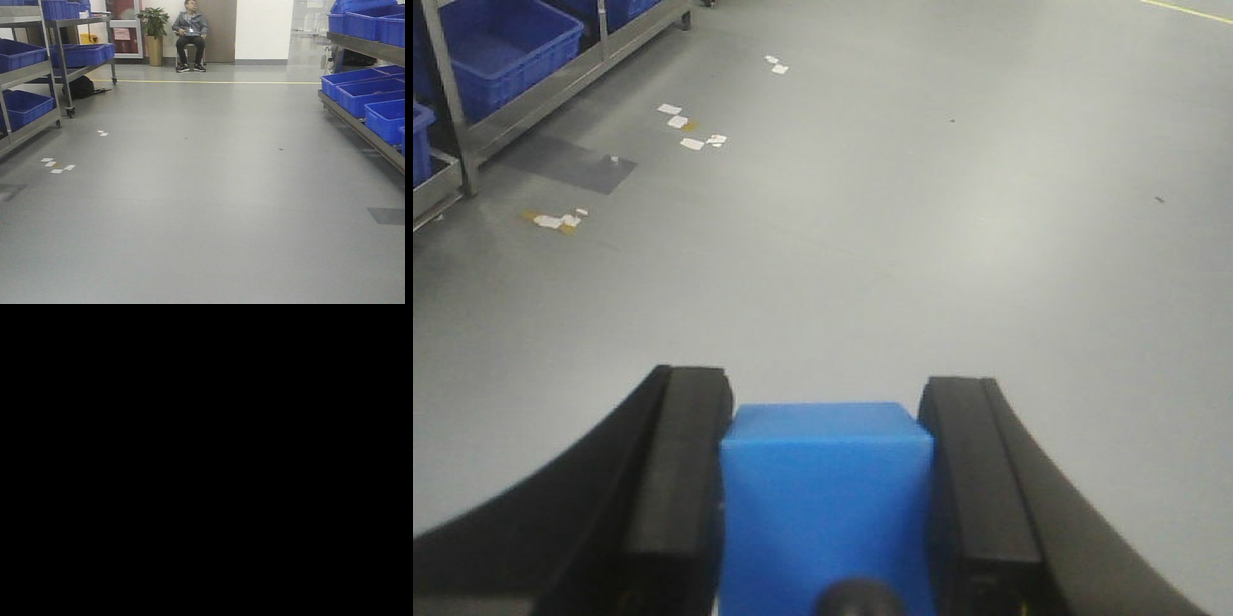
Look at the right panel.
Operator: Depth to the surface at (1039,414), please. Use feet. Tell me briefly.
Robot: 4.5 ft.
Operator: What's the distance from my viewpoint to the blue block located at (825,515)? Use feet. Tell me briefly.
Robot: 0.4 ft or so.
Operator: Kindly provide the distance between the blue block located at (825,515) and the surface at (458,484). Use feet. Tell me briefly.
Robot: I'd say 3.9 ft.
